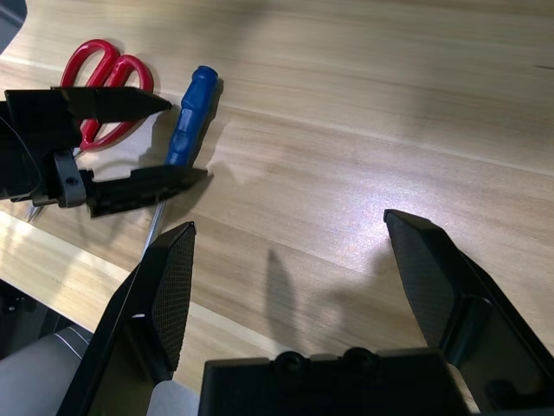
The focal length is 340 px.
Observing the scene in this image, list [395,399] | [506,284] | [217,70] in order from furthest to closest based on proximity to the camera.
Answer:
[217,70], [506,284], [395,399]

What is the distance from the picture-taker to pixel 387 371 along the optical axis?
0.212 ft

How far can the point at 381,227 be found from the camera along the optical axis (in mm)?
212

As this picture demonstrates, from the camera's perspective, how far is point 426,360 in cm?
6.6

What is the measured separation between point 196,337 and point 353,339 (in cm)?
10.9

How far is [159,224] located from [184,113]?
8.8cm

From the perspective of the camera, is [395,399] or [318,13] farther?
[318,13]

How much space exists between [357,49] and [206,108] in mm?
117

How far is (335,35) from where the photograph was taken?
0.808 feet

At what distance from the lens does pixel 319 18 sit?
25.0 cm

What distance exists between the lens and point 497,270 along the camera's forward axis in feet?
0.62

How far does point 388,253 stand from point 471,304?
0.421ft

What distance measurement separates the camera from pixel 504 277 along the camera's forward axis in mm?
187

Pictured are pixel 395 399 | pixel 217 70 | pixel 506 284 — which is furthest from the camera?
pixel 217 70

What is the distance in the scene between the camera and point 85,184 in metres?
0.21

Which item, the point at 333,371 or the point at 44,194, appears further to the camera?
the point at 44,194

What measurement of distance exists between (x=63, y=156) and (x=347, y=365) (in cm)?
20.3

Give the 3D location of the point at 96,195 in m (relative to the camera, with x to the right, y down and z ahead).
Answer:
(-0.107, -0.007, 0.207)

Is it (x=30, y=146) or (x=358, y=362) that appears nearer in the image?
(x=358, y=362)

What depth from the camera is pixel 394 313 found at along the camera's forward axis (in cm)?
20.1

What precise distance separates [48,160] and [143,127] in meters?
0.11

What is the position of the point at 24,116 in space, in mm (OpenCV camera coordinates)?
(-142, -52, 193)

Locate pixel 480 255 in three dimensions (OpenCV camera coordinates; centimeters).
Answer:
(11.9, 2.7, 19.3)
